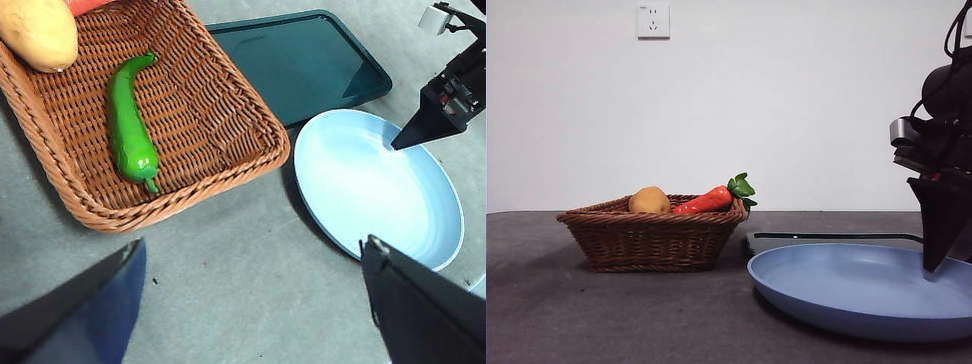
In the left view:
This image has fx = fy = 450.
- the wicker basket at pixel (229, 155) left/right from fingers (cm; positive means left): 2.4
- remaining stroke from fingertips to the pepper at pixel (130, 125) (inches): 9.5
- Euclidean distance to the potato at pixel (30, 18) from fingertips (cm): 32.1
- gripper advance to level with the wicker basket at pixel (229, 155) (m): 0.281
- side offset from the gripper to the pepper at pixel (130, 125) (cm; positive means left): 10.2
